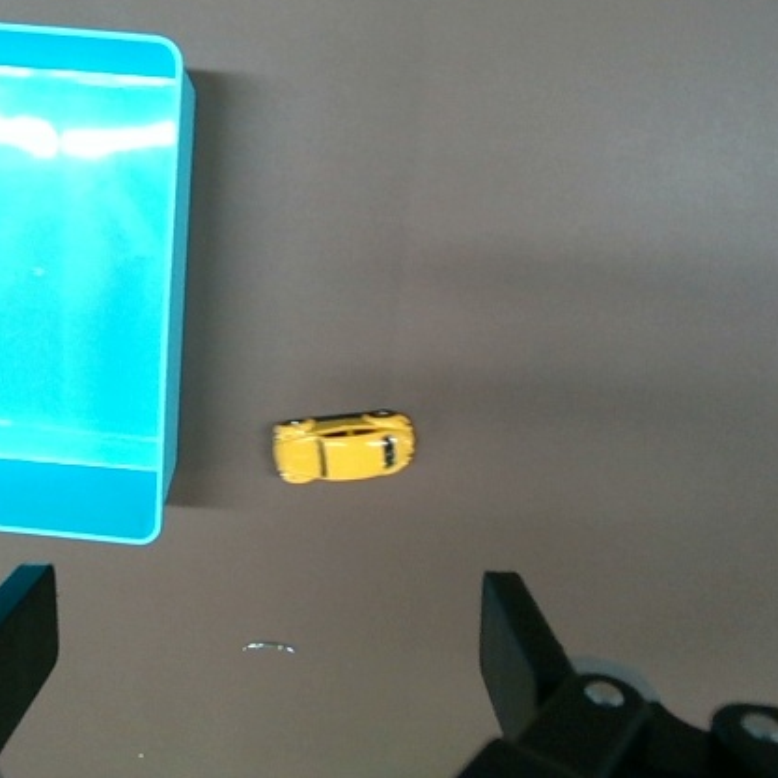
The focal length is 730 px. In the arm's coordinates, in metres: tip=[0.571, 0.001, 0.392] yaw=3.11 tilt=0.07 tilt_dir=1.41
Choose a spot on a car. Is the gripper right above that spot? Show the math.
Car: pixel (346, 448)
Going straight down, the gripper lands at: (307, 338)
Error right in the picture ≈ 0.029 m
Error up in the picture ≈ -0.079 m
Picture right, in the arm's axes = (cos(yaw), sin(yaw)) = (cos(3.11), sin(3.11)) = (-1.000, 0.032)
Picture up, in the arm's axes = (-sin(yaw), cos(yaw)) = (-0.032, -1.000)
Move = error right × picture right + error up × picture up = 0.029 × (-1.000, 0.032) + (-0.079) × (-0.032, -1.000) = (-0.026, 0.080) m
Target = tip + move = (0.571, 0.001) + (-0.026, 0.080) = (0.545, 0.081) m
Length of the move = √((-0.026)² + 0.080²) = 0.084 m
Lined up (within 0.02 m)? 0.084 ≥ 0.02, so no
